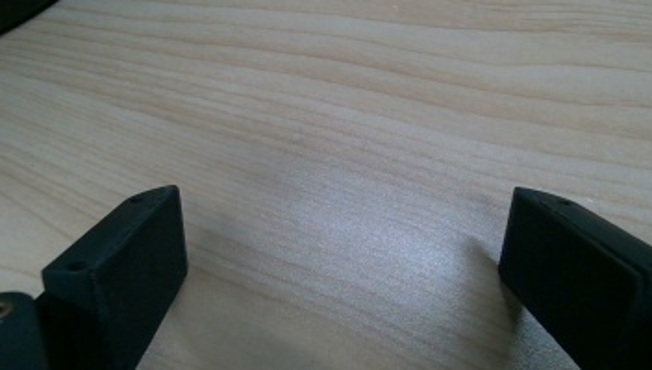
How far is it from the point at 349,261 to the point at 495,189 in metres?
0.047

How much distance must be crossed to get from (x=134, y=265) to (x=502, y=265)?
0.084 meters

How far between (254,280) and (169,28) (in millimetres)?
96

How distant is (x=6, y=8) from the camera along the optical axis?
5.41 inches

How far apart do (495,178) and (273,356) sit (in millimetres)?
77

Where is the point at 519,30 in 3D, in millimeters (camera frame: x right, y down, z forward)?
(68, -55, 146)

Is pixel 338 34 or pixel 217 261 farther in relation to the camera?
pixel 338 34

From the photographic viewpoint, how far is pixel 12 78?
0.126 metres

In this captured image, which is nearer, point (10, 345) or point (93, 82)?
point (10, 345)

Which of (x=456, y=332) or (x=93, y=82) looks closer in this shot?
(x=456, y=332)

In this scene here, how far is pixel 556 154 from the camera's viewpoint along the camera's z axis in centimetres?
12.1

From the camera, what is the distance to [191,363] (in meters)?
0.089

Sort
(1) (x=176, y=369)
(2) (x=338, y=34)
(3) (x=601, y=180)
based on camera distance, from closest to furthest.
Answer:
(1) (x=176, y=369)
(3) (x=601, y=180)
(2) (x=338, y=34)

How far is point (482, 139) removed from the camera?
0.122 m

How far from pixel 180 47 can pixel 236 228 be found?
0.070m

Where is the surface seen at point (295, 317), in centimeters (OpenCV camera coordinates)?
(-0.7, 3.2, 9.5)

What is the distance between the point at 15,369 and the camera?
1.79 inches

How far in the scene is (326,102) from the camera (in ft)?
0.416

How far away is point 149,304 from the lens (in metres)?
0.072

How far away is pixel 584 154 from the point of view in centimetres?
12.1

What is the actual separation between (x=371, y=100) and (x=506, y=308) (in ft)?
0.230

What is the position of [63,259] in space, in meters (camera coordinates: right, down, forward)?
(-0.040, 0.011, 0.060)

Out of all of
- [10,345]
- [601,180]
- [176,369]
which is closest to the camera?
[10,345]
